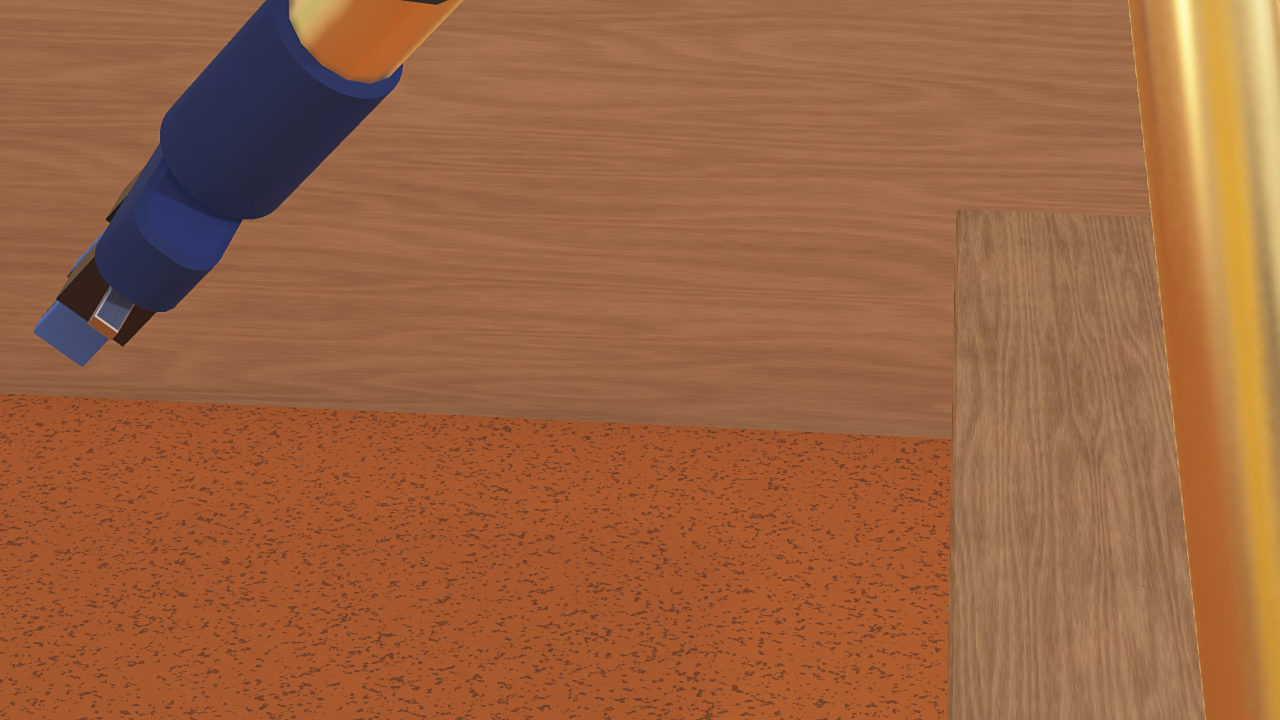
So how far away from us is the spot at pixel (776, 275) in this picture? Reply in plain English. I'd estimate 3.76 metres.
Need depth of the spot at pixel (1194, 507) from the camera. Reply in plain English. It's 0.76 metres away.
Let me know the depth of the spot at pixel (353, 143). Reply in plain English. Roughly 3.76 metres from the viewpoint.
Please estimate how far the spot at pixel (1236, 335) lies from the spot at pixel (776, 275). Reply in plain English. Roughly 3.02 metres.
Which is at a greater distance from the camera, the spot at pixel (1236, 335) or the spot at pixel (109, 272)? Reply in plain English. Probably the spot at pixel (109, 272).
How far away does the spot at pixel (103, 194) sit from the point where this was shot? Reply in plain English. About 3.83 metres from the camera.
